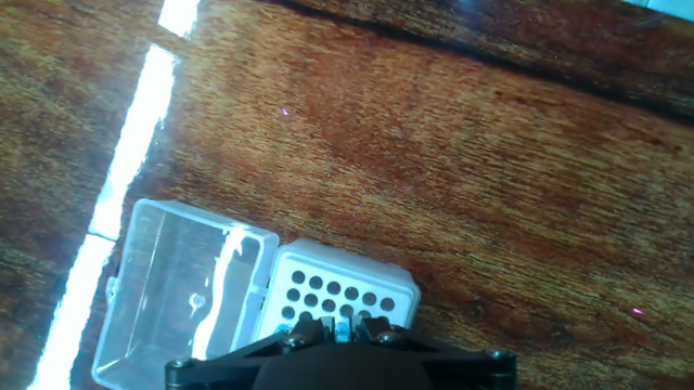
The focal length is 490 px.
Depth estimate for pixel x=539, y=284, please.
32.5 centimetres.
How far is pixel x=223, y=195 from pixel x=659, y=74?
29.6 centimetres.
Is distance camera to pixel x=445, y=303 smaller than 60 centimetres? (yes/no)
Yes.
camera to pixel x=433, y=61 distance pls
32.3 centimetres.
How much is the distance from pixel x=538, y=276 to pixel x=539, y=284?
0.5 centimetres.
